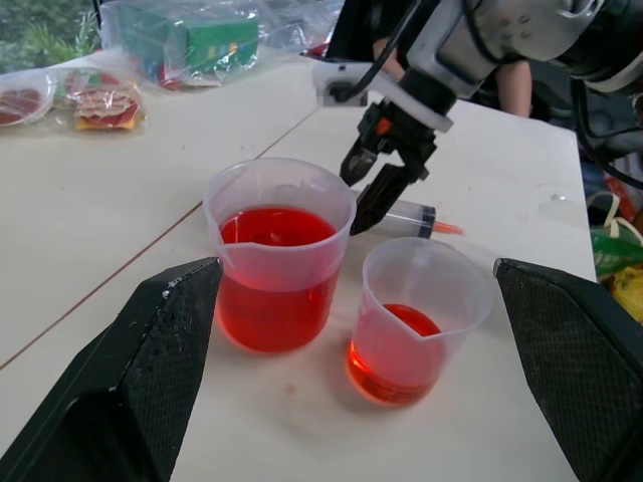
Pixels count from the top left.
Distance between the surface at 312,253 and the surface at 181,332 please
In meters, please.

0.147 meters

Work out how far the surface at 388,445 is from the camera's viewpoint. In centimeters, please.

24.1 centimeters

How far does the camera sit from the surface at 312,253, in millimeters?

220 millimeters

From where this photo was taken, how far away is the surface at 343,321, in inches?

12.0 inches

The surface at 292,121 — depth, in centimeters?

54.5 centimeters

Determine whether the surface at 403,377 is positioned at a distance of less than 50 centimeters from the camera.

Yes

